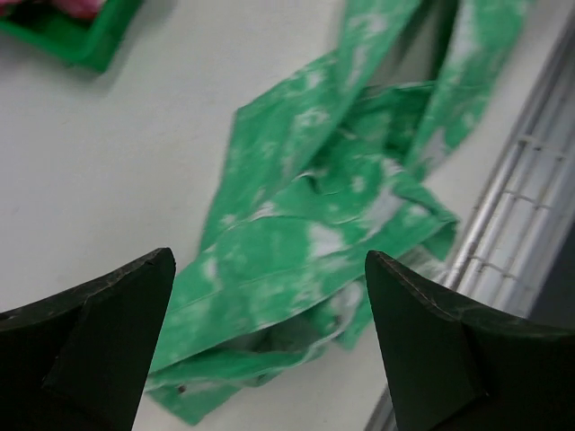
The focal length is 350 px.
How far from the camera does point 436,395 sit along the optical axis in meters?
0.082

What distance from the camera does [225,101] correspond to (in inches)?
17.11

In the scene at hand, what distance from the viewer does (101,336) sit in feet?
0.304

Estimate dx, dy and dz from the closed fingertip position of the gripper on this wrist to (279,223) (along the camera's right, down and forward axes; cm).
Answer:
(0.5, -1.3, 14.7)

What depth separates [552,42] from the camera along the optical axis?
447 millimetres

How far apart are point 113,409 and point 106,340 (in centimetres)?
2.1

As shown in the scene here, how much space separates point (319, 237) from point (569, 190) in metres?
0.365

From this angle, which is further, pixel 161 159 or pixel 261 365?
pixel 161 159

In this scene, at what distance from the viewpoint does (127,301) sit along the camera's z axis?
0.107 metres

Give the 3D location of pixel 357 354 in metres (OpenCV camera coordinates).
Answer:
(0.092, 0.163, 0.422)

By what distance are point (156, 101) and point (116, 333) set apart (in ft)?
1.283

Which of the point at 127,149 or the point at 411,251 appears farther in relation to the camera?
the point at 127,149

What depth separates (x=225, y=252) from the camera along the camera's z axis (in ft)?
0.951

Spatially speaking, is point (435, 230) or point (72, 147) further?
point (72, 147)

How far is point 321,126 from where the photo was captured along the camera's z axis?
39.4 cm

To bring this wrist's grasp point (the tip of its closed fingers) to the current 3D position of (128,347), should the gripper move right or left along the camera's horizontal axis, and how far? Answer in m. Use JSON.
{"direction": "left", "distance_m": 0.042}

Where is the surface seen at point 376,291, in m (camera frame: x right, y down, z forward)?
(0.037, 0.028, 0.134)

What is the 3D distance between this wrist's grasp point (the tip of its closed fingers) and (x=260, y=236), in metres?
0.142

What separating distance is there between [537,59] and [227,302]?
0.487 meters

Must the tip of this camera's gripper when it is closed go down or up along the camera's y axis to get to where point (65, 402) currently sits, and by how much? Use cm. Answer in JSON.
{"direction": "down", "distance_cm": 2.5}

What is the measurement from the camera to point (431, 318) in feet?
0.274

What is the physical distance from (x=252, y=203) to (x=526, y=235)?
0.342 metres

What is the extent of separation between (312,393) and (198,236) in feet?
0.762

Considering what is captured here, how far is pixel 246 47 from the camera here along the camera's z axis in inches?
17.28

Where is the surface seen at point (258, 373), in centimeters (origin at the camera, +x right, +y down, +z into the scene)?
(-1.8, 12.5, 28.4)
